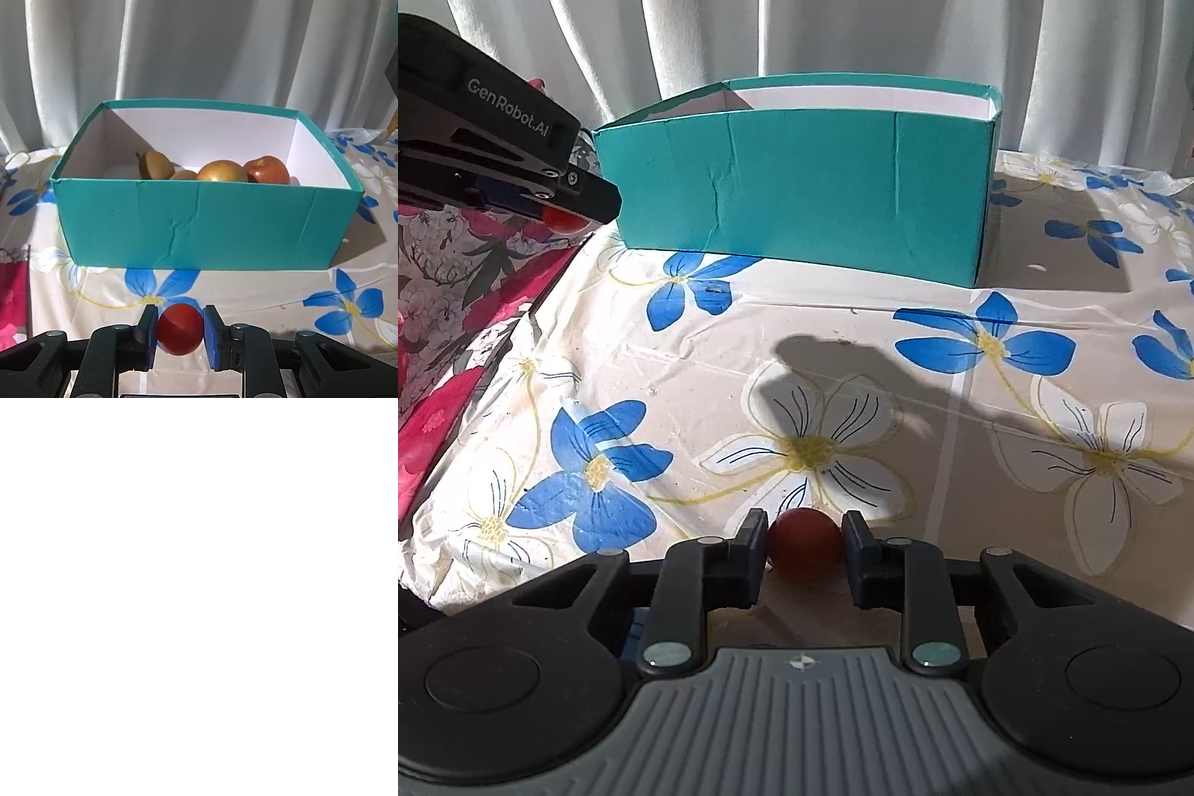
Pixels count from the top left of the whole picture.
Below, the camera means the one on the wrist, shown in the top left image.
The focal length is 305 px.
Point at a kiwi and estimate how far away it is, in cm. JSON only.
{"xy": [154, 163], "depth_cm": 39.9}
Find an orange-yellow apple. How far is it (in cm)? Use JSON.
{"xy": [222, 171], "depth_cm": 32.9}
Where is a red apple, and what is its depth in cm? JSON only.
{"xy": [267, 169], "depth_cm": 36.7}
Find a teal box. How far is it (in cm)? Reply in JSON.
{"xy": [202, 223], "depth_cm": 27.0}
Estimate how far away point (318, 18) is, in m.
0.41
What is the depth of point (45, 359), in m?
0.07
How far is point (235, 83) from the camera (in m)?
0.51
